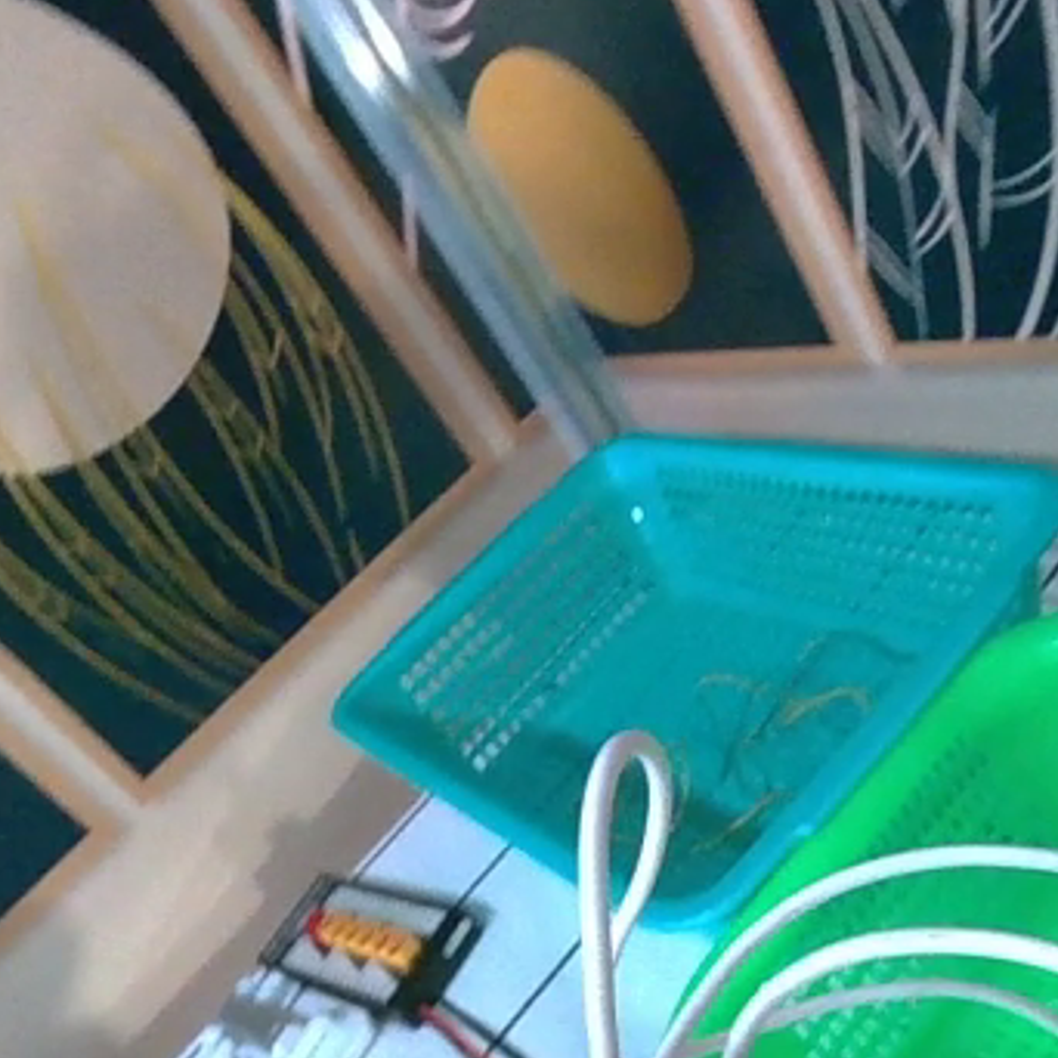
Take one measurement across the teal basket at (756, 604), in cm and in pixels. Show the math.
True span ~ 26.3 cm
Edges: (503, 834), (890, 451)
Apparent span = sqrt((890 - 503)**2 + (834 - 451)**2) = 544 px
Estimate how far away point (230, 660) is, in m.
0.78
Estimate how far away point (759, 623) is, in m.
0.72
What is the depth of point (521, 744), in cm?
75.6
